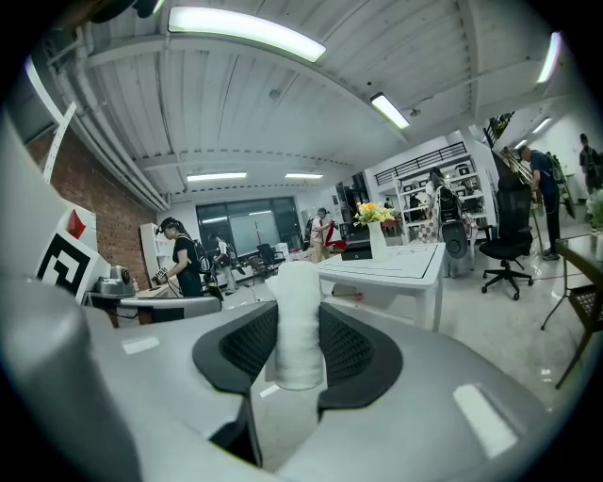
From the lens, the surface at (255, 145) is about 2.42 metres away.
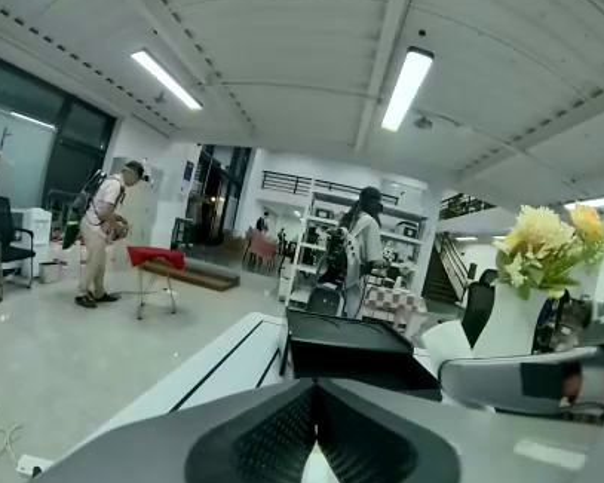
From the lens, the surface at (282, 314) is about 2.97 metres away.
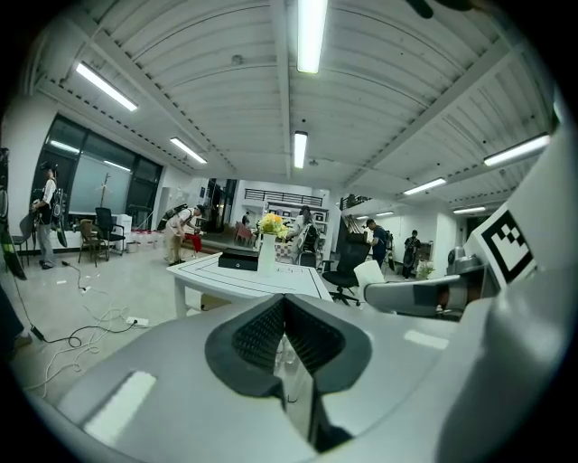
From the lens, the surface at (287, 132) is about 2.03 metres away.
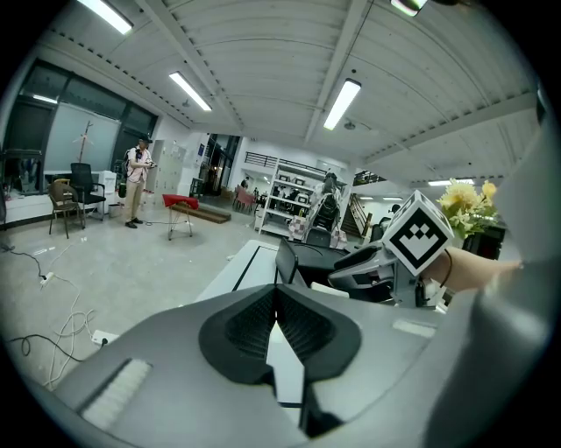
From the lens, the surface at (340, 136) is about 2.72 metres away.
